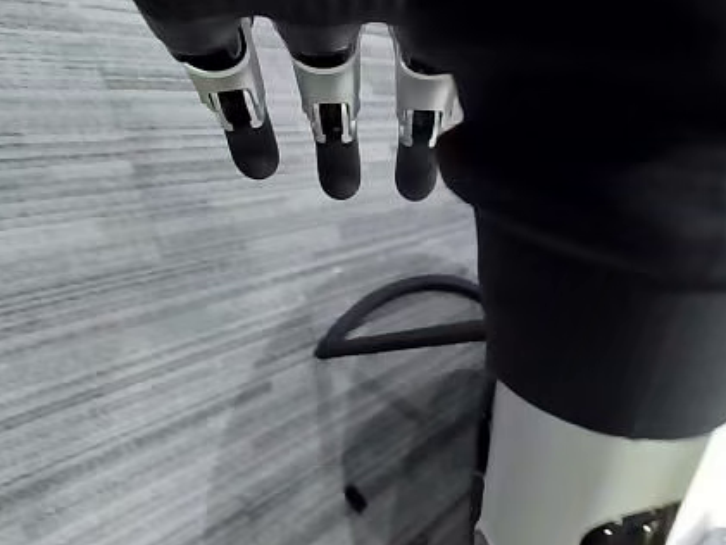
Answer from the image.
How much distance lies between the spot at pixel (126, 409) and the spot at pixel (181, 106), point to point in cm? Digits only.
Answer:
39.3
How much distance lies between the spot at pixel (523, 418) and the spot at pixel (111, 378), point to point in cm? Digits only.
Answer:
66.1
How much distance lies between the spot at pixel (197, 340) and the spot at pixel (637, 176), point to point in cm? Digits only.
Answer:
71.0
